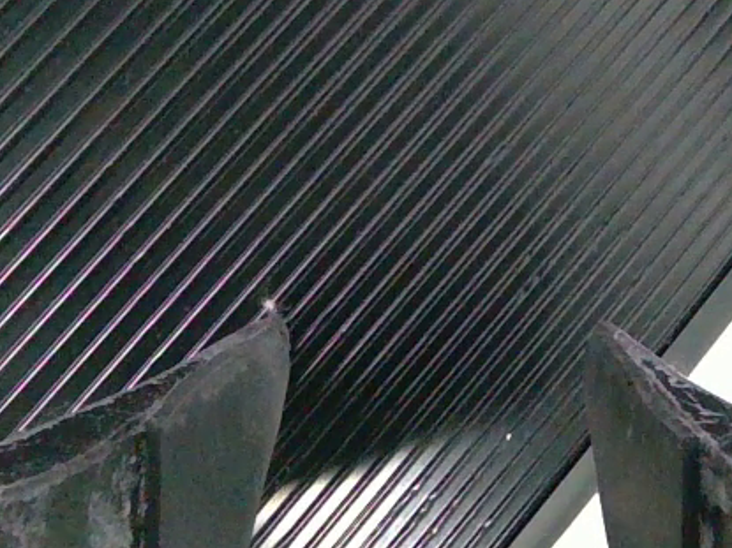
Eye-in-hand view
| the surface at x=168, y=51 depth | 183 mm |
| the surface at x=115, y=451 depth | 88 mm |
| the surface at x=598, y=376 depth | 133 mm |
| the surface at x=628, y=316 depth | 231 mm |
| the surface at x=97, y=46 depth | 179 mm |
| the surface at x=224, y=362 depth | 125 mm |
